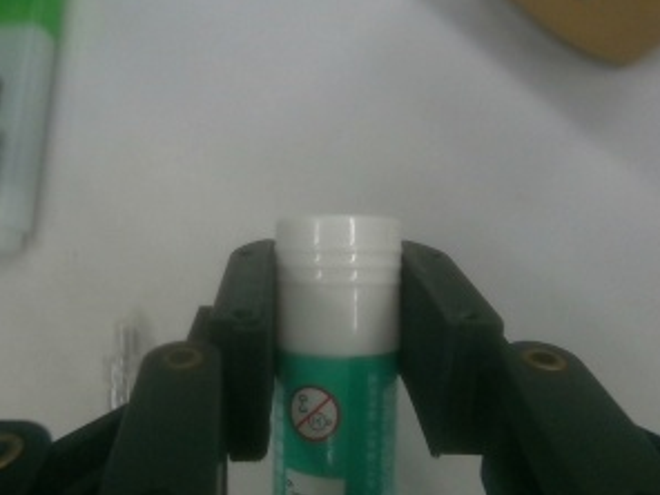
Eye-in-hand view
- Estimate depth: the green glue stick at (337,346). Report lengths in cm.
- ~7.4 cm
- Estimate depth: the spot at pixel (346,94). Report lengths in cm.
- ~17.0 cm
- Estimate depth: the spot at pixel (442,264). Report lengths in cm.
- ~8.8 cm
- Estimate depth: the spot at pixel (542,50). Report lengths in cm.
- ~17.2 cm
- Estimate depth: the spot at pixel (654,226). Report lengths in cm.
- ~15.7 cm
